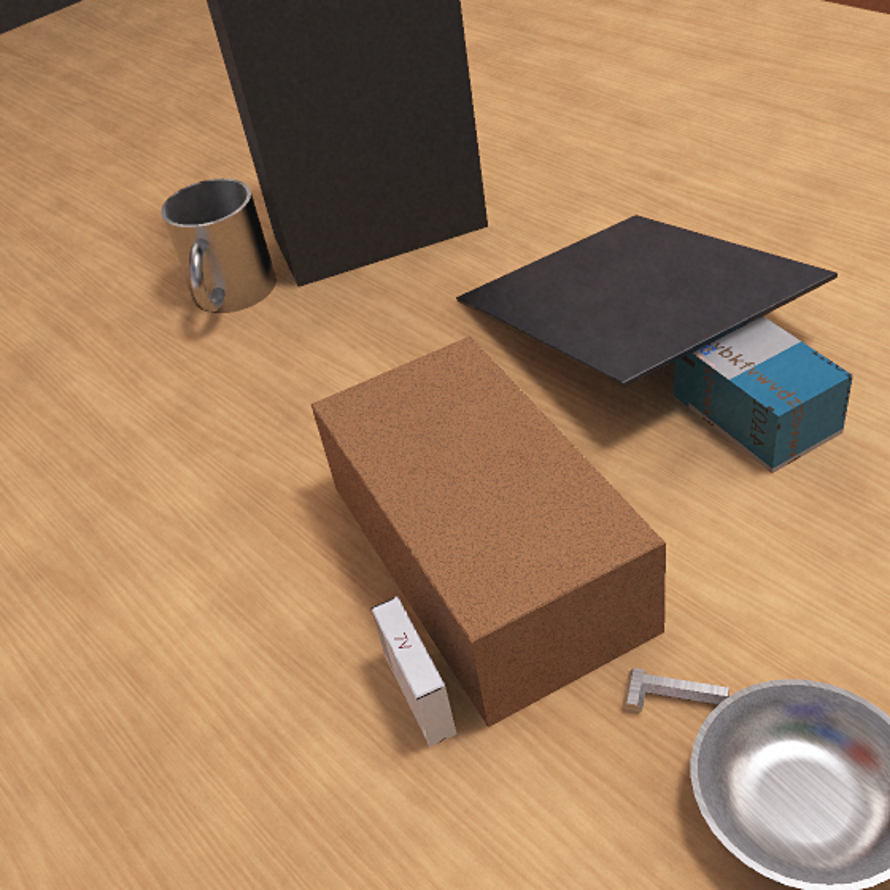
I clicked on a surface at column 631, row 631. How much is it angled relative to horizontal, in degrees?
approx. 90 degrees
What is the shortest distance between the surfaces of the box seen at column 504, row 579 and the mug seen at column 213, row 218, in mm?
approx. 196 mm
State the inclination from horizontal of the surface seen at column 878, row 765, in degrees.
approx. 41 degrees
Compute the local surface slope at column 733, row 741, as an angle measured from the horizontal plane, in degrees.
approx. 44 degrees
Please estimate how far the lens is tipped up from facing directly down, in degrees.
approx. 47 degrees
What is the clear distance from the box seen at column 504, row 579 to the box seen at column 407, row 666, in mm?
approx. 12 mm
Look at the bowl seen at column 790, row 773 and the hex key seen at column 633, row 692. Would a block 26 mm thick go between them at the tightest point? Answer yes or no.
no
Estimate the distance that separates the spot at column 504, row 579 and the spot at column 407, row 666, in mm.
approx. 62 mm
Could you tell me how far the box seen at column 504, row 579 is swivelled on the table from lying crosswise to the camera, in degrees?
approx. 63 degrees
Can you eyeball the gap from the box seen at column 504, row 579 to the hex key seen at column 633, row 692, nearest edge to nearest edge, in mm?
approx. 12 mm
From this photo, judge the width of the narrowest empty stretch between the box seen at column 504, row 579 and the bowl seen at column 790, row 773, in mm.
approx. 59 mm
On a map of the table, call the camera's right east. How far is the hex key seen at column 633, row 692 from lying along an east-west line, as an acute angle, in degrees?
approx. 16 degrees
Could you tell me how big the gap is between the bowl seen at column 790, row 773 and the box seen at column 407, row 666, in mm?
approx. 113 mm
